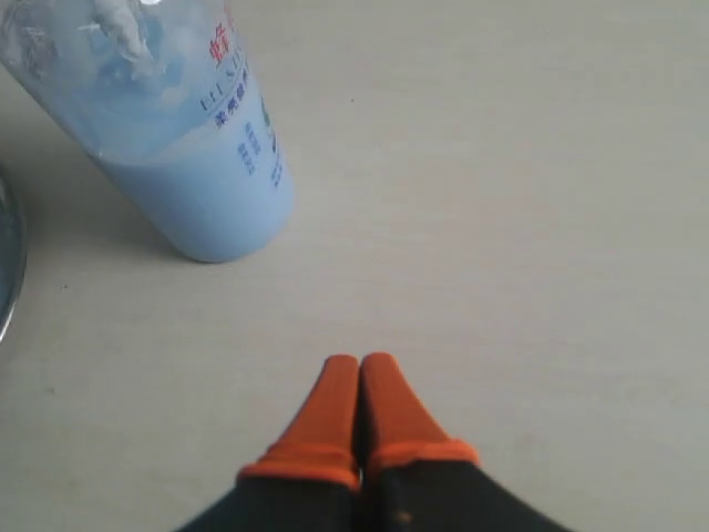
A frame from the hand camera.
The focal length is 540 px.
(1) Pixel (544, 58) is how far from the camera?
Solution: Approximately 0.371 m.
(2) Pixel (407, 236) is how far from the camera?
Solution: Approximately 0.324 m.
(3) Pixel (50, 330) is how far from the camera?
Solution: Approximately 0.321 m.
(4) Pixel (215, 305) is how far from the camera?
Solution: Approximately 0.317 m.
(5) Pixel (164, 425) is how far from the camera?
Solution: Approximately 0.292 m.
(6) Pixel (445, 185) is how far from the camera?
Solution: Approximately 0.336 m.
